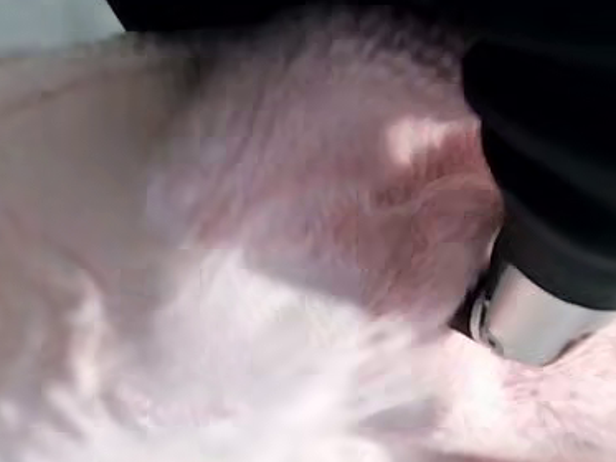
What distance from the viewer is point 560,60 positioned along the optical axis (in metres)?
0.06

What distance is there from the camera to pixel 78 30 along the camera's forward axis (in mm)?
141

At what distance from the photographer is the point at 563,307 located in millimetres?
77

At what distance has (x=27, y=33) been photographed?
0.468 ft

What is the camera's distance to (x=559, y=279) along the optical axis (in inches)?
3.06
